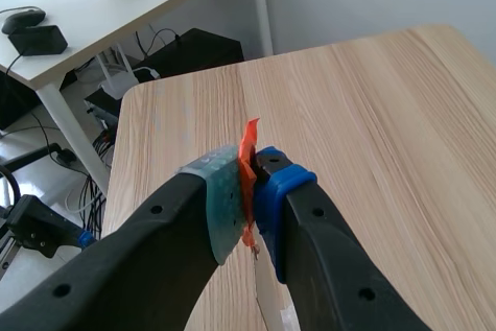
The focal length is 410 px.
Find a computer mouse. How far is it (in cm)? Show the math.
Pixel: (32, 17)
Endpoints: (2, 27), (45, 12)
Apparent span = √((45 − 2)² + (27 − 12)²) = 46 px
Real span ≈ 9.7 cm
Distance from the camera = focal length × real span ÷ apparent span = 410 × 9.7 ÷ 46 = 86.5 cm
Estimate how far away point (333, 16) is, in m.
1.11
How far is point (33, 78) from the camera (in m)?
0.77
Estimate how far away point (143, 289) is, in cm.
7.7
